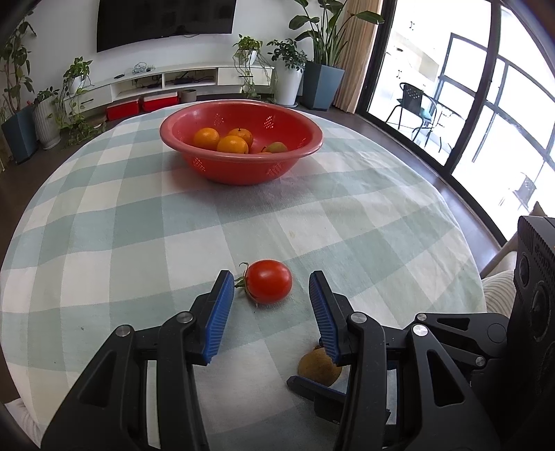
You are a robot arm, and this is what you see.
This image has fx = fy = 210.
Operator: Measure pixel (313,393) to pixel (322,109), straight line. In cm, please.
Robot: about 251.2 centimetres
Operator: What's the depth to pixel (276,292) in cm?
Robot: about 13.3 centimetres
Operator: Taking depth into account, what's the distance between pixel (152,243) and pixel (386,238) in cm?
Robot: about 23.5 centimetres
Operator: how far away is pixel (276,292) from pixel (442,180)
In cm, please.
Robot: about 228.1 centimetres
Operator: Is pixel (313,393) more in the foreground than pixel (152,243)? True or false?
Robot: true
Operator: Pixel (444,218) nearer to the lens than pixel (442,180)? True or false?
Robot: true
